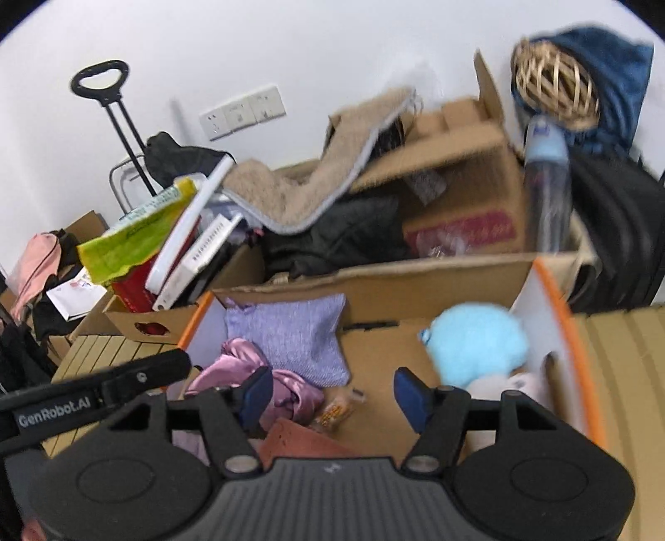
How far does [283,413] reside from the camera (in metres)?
0.222

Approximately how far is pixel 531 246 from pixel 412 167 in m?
0.185

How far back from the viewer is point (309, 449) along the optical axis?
7.39 inches

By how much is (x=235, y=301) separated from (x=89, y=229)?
4.318 ft

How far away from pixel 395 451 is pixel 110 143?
124.5 centimetres

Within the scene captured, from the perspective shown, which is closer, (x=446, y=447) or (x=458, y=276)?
(x=446, y=447)

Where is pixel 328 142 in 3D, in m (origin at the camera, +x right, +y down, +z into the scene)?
(-0.009, -0.286, 0.508)

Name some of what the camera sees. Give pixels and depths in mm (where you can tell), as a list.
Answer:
- light blue plush toy [478, 341]: 219 mm
- water bottle [546, 187]
- lilac knitted cloth [291, 333]: 283 mm
- wicker ball [552, 87]: 377 mm
- orange-rimmed box [559, 304]: 183 mm
- shiny pink satin pouch [249, 366]

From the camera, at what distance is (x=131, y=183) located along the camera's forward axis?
0.918 m

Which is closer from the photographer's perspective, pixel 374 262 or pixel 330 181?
pixel 374 262

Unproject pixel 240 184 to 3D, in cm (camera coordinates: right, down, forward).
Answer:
(-13.4, -16.8, 41.0)

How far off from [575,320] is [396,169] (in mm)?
258

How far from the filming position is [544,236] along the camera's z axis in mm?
319

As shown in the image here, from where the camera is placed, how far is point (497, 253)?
376mm

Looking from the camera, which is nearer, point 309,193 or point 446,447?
point 446,447

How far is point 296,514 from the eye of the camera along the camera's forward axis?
0.139 feet

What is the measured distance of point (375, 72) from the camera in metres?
0.586

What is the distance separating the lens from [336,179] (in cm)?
36.6
